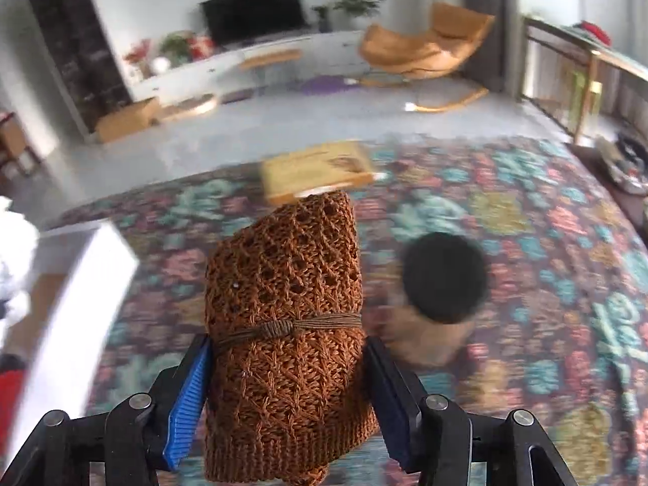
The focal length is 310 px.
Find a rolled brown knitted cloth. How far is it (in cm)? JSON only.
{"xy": [290, 344], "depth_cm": 10.1}
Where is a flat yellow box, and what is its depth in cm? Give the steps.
Position in the image: (319, 167)
Edge pixels: (262, 183), (370, 158)
Apparent span = √((370 − 262)² + (183 − 158)²) = 111 px
Real span ≈ 19.2 cm
Distance from the camera = focal length × real span ÷ apparent span = 310 × 19.2 ÷ 111 = 53.6 cm
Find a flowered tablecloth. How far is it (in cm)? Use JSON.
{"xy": [542, 278], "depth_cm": 30.9}
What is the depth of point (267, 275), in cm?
11.3
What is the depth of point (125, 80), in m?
2.42
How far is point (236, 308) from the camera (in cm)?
11.1
